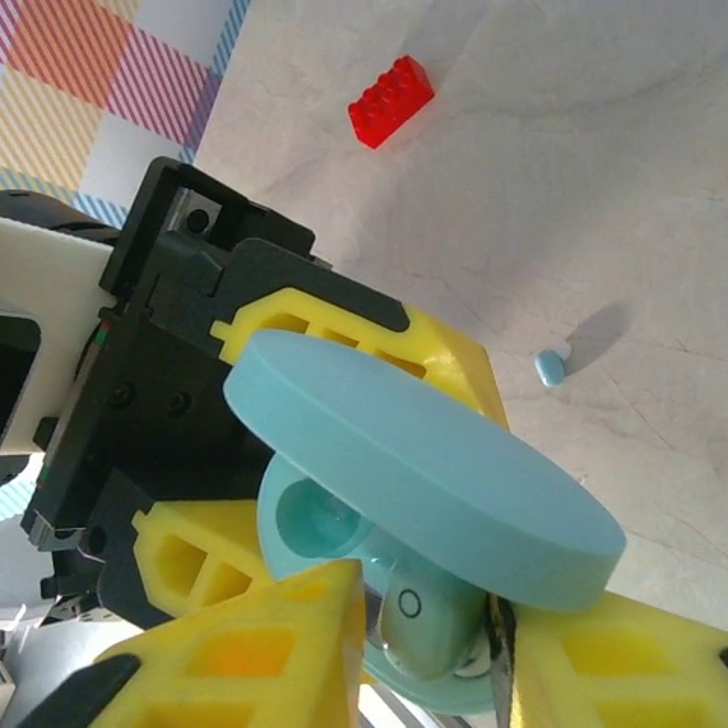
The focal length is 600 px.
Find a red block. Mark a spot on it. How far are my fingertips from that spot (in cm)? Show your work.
Where the fingertips would meet: at (427, 590), depth: about 9.3 cm
Red block: at (402, 90), depth: about 42.7 cm
Ahead = object depth - fingertip depth = 42.7 - 9.3 = 33.4 cm
Right of the fingertips: about -1.2 cm
Down from the fingertips: about -23.4 cm
Total distance = sqrt(ahead^2 + right^2 + down^2) = sqrt(33.4^2 + (-1.2)^2 + (-23.4)^2) = 40.8 cm
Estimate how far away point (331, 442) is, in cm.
6.7
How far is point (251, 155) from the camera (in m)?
0.563
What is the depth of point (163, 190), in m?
0.134
